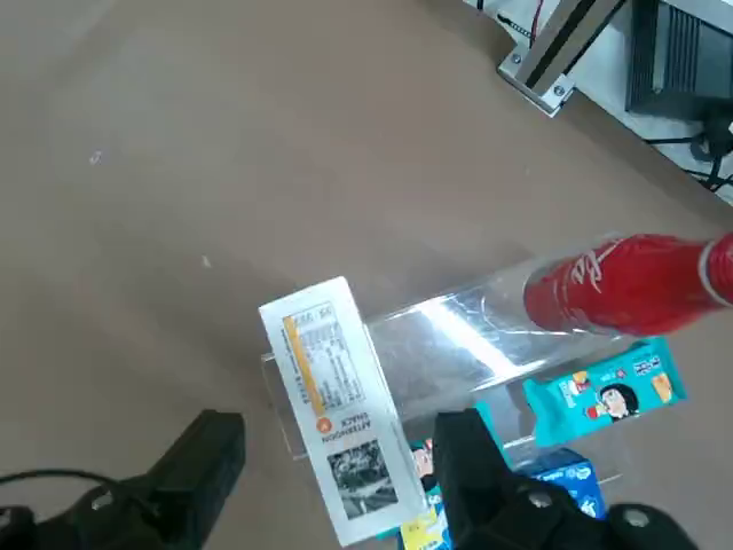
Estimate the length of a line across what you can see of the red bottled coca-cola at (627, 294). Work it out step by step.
Real size ~ 4.7 cm
Opposite edges: (627, 237), (628, 334)
Size in the image = sqrt((628 - 627)**2 + (334 - 237)**2) = 97 px
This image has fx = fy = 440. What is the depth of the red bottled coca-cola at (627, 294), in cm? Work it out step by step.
Distance = focal length * real size / size in the image = 440 * 4.7 / 97 = 21.3 cm
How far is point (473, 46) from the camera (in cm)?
50.2
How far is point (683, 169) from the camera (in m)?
0.494
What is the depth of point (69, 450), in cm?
46.2
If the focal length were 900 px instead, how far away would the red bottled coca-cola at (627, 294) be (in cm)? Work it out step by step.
Distance = focal length * real size / size in the image = 900 * 4.7 / 97 = 43.6 cm
